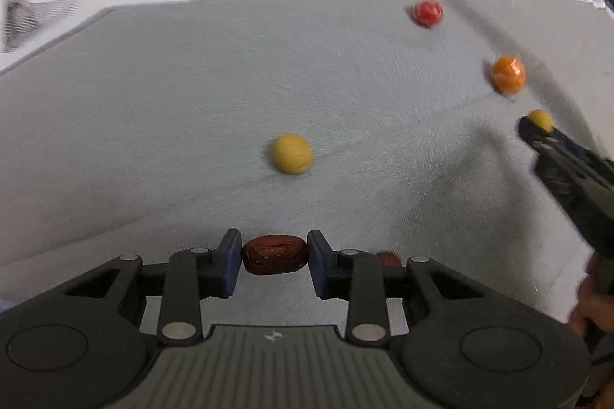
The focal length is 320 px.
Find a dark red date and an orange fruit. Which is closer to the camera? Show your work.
Dark red date: at (275, 255), depth ≈ 13.0 cm
Orange fruit: at (509, 74), depth ≈ 25.4 cm
Comparison: 13.0 < 25.4
Closer to the camera: dark red date
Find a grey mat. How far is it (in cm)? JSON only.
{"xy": [155, 129], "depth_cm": 22.7}
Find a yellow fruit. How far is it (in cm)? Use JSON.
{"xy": [542, 119], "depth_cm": 19.4}
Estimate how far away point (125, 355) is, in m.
0.049
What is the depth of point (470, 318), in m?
0.058
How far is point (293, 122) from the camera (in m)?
0.237
